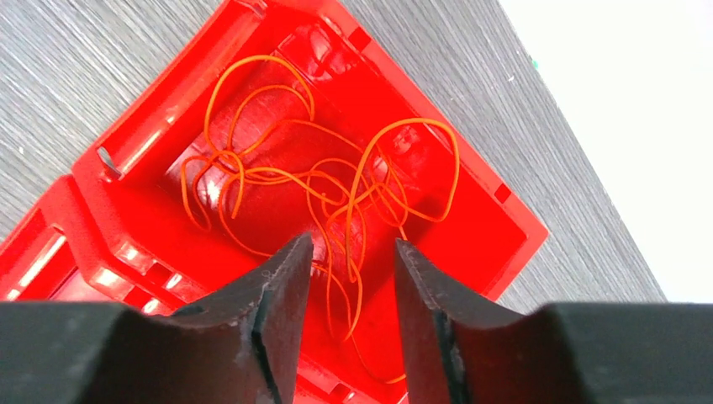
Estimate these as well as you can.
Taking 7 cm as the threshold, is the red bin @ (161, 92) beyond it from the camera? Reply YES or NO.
YES
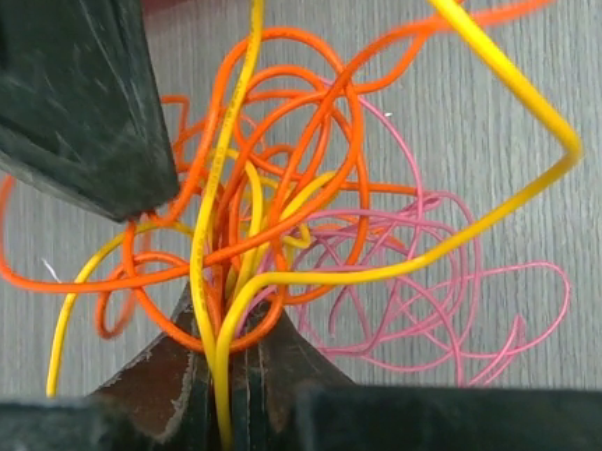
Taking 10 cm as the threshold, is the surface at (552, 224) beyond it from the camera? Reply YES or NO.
YES
